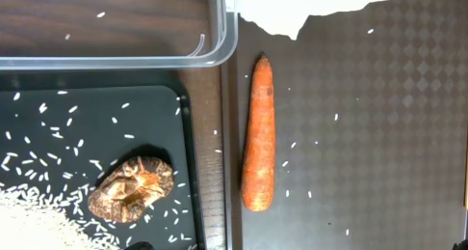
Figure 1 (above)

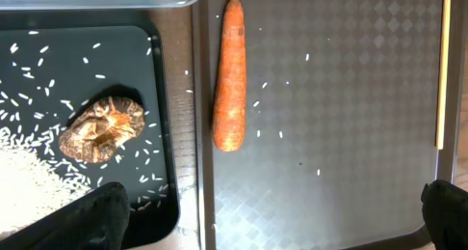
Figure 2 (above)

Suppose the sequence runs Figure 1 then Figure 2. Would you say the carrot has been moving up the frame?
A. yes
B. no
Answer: A
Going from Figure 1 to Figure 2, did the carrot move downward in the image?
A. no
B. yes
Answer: A
